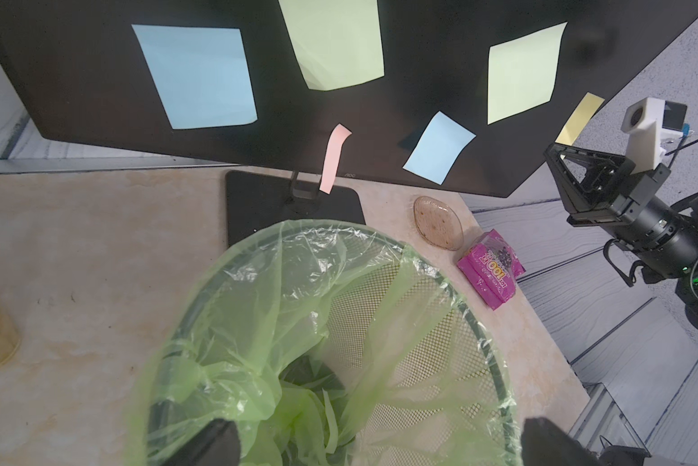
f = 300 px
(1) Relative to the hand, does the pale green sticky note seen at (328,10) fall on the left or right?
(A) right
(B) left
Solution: B
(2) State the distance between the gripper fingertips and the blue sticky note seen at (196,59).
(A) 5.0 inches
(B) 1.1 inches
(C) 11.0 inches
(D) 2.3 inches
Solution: C
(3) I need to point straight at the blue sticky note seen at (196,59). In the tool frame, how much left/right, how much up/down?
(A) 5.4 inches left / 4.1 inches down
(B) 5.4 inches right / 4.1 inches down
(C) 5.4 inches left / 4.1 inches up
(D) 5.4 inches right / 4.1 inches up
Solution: C
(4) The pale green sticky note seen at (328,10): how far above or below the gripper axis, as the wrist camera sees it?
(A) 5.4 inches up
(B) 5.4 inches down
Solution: A
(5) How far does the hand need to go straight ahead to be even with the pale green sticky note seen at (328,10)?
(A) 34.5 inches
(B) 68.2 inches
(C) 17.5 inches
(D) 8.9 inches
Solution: D
